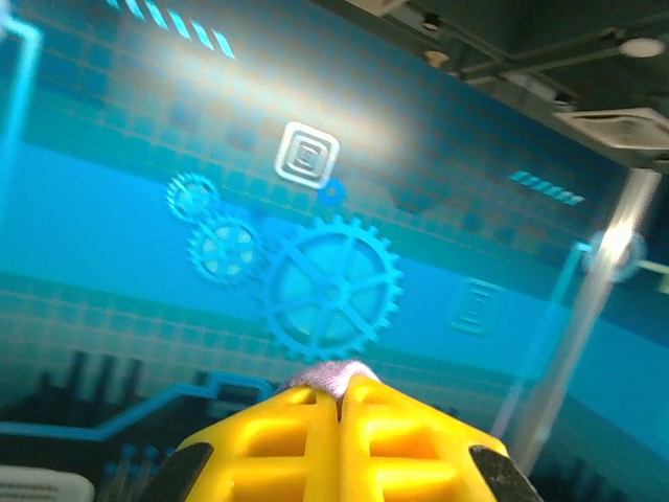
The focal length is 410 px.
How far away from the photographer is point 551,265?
2.940 ft

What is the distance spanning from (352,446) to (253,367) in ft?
2.37

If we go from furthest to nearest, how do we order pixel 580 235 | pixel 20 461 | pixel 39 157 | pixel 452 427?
pixel 580 235
pixel 20 461
pixel 39 157
pixel 452 427

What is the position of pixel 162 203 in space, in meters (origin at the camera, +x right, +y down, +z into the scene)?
(-0.267, -0.073, 0.630)

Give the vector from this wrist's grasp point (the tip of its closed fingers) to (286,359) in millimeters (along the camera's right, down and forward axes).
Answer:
(-90, 169, 668)

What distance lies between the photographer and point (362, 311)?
78.6 centimetres

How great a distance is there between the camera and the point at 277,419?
71 mm

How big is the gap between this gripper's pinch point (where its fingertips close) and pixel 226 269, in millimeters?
621

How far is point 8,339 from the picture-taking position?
60.7 centimetres

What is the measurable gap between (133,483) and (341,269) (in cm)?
53.7

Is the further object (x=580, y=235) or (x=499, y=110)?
(x=580, y=235)

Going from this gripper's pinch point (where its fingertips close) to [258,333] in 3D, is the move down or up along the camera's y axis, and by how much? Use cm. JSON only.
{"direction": "down", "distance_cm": 11.4}

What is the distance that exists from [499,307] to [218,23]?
75.6 centimetres

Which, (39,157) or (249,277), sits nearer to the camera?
(39,157)

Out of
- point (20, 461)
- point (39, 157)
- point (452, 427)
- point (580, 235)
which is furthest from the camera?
point (580, 235)

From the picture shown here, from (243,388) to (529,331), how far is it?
0.64 metres

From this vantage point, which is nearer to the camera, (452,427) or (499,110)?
(452,427)

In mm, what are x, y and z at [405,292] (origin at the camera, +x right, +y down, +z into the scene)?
(139, 82, 804)

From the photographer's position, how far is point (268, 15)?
23.93 inches

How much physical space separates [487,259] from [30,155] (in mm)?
807

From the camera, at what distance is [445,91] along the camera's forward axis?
0.72 m

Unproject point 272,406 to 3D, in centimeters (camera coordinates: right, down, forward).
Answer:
(-1.2, 2.9, 7.5)

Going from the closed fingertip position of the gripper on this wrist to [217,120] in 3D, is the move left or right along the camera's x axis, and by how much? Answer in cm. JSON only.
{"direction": "left", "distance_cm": 18.1}

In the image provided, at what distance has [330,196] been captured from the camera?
711 millimetres

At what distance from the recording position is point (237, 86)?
621mm

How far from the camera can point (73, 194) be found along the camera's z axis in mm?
588

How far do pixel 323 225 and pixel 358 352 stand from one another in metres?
0.27
